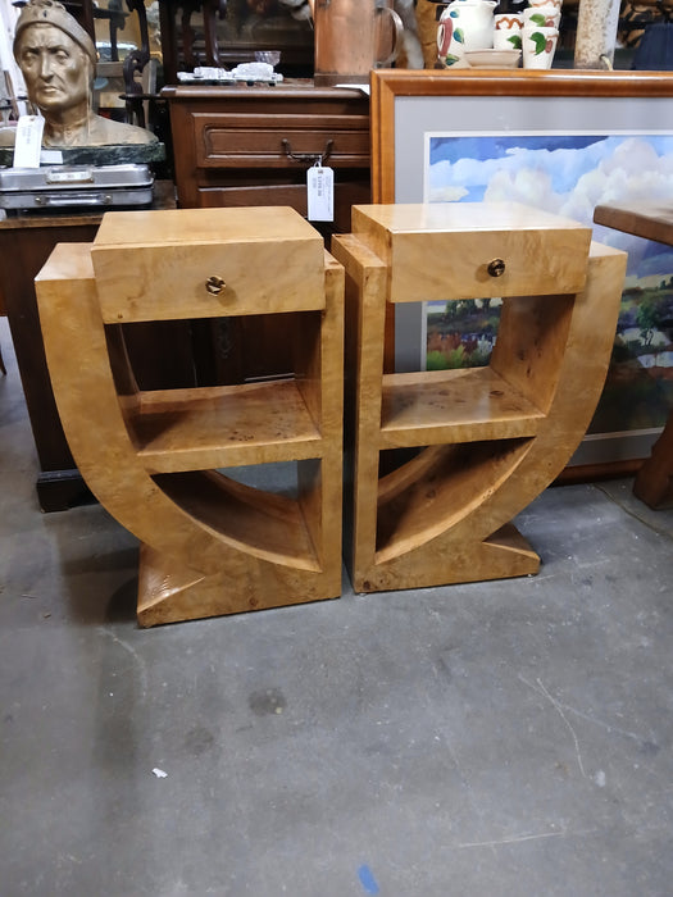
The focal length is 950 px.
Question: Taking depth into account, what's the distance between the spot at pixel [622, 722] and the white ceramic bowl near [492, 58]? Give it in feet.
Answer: 4.2 ft

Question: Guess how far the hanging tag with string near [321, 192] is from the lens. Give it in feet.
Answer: 6.2 ft

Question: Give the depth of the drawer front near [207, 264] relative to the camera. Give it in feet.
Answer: 4.5 ft

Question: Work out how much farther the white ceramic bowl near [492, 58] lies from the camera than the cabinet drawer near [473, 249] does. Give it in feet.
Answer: 1.4 ft

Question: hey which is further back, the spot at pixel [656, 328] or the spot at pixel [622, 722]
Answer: the spot at pixel [656, 328]

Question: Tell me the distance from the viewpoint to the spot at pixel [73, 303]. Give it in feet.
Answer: 4.5 ft

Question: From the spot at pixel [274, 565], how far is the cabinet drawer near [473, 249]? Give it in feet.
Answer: 2.1 ft

